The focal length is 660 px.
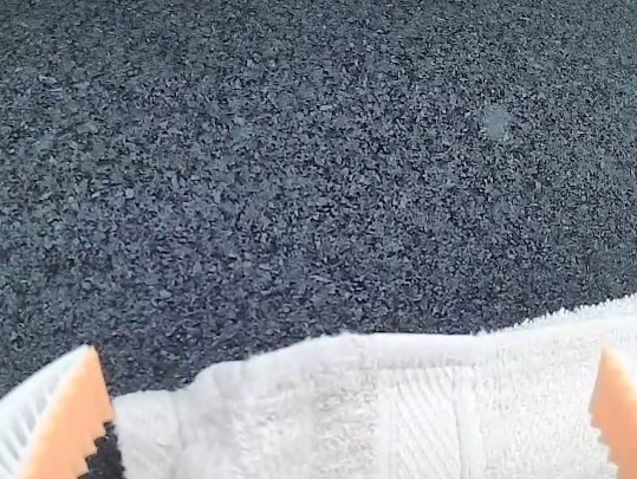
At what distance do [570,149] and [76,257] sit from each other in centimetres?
16.4

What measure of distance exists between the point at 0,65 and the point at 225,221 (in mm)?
92

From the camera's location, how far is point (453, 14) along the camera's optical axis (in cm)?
21.8

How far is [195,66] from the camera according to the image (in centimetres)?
18.8

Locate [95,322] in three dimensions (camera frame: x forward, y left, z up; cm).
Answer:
(16.0, 5.9, -2.1)

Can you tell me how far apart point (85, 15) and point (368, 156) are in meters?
0.103

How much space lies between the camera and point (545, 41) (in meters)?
0.226

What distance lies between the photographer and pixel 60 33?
18.2 centimetres

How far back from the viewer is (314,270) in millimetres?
178

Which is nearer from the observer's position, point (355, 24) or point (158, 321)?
point (158, 321)

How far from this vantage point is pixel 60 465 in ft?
0.302

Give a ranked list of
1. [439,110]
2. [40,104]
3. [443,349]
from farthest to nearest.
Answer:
[439,110] > [40,104] > [443,349]

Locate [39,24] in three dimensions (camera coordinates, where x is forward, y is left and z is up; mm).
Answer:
(181, 92, 70)

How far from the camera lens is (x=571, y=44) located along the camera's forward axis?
0.752 feet

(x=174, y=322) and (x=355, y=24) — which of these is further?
(x=355, y=24)

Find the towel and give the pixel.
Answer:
[325, 441]

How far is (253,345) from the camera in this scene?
0.550 feet
